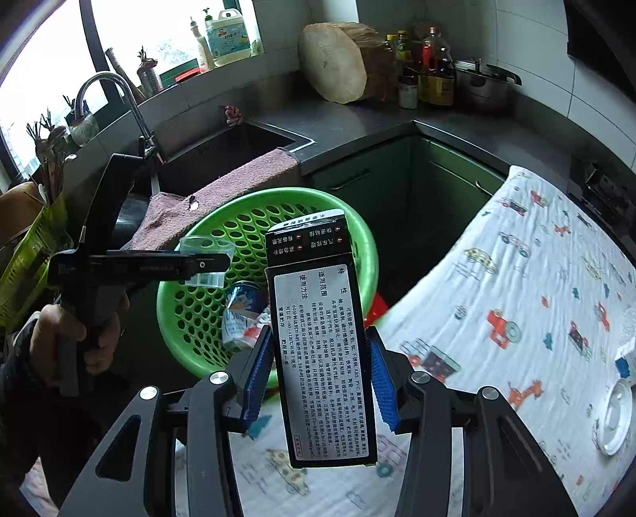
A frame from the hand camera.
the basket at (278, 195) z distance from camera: 13.4 in
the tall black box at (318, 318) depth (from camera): 4.4 in
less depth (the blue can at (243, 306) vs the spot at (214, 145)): The blue can at (243, 306)
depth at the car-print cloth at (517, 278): 8.4 in
